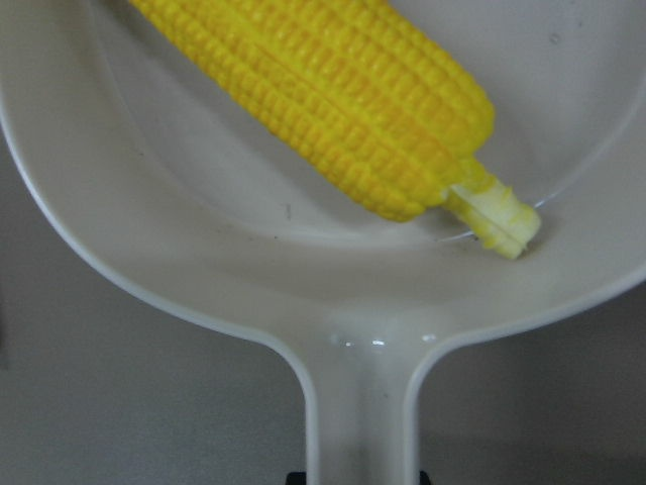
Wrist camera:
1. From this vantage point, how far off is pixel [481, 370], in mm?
204mm
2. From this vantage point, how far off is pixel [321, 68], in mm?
134mm
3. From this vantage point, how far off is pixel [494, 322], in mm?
127mm
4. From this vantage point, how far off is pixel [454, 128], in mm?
133mm
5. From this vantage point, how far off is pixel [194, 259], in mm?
162mm
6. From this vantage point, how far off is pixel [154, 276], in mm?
144mm
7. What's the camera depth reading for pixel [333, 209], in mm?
185mm
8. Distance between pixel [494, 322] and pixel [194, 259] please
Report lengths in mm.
98mm
